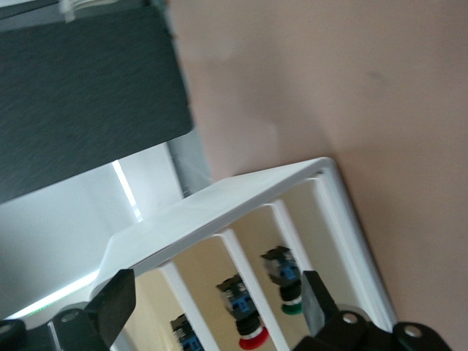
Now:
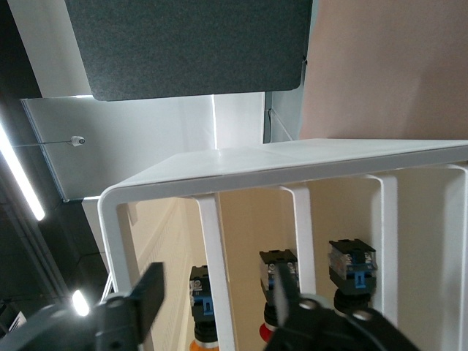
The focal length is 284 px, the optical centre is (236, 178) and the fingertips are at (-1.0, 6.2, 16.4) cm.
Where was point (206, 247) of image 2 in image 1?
[179, 298]
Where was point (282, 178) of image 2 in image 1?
[211, 229]
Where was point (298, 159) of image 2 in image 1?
[217, 210]
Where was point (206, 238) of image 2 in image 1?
[177, 291]
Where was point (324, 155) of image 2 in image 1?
[232, 201]
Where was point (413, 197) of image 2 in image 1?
[297, 204]
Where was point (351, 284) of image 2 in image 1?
[285, 279]
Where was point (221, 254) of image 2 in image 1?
[191, 299]
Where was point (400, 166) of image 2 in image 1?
[279, 192]
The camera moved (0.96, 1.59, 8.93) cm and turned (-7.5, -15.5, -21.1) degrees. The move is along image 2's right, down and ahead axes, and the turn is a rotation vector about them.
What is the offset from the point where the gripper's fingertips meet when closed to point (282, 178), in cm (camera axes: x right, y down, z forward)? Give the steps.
Match in image 1: (211, 229)
Lens distortion: small
With the camera's turn undone = (211, 229) rotated by (7.5, 15.5, 21.1) degrees = (277, 194)
Parallax in y = 194 - 178 = 16 px
Pixels from centre = 194 - 178 = 16 px
Depth = (focal length * move down - pixels from centre * move ahead) / parallax = (284 * 1.59 - 16 * 8.93) / 16 = (451.56 - 142.88) / 16 = 308.68 / 16 = 19.3 cm
Right of the camera = (x - centre x) * depth / focal length = (282 - 236) * 19.3 / 284 = 3.1 cm
Down from the camera = (y - centre y) * depth / focal length = (178 - 178) * 19.3 / 284 = 0.0 cm
Offset = (right, down, depth) - fingertips = (3.1, 0.0, 19.3) - (-1.0, 6.2, 16.4) = (4.1, -6.2, 2.9) cm
Would closing now pinch that exact spot? no
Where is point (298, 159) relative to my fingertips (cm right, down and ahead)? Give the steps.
Match in image 1: (217, 210)
Lens distortion: small
With the camera's turn undone = (217, 210) rotated by (7.5, 15.5, 21.1) degrees = (289, 179)
Parallax in y = 179 - 159 = 20 px
Pixels from centre = 179 - 178 = 1 px
Depth = (focal length * move down - pixels from centre * move ahead) / parallax = (284 * 1.59 - 1 * 8.93) / 20 = (451.56 - 8.93) / 20 = 442.63 / 20 = 22.1 cm
Right of the camera = (x - centre x) * depth / focal length = (298 - 236) * 22.1 / 284 = 4.8 cm
Down from the camera = (y - centre y) * depth / focal length = (159 - 178) * 22.1 / 284 = -1.5 cm
Offset = (right, down, depth) - fingertips = (4.8, -1.5, 22.1) - (-1.0, 6.2, 16.4) = (5.8, -7.7, 5.7) cm
Would closing now pinch that exact spot? no
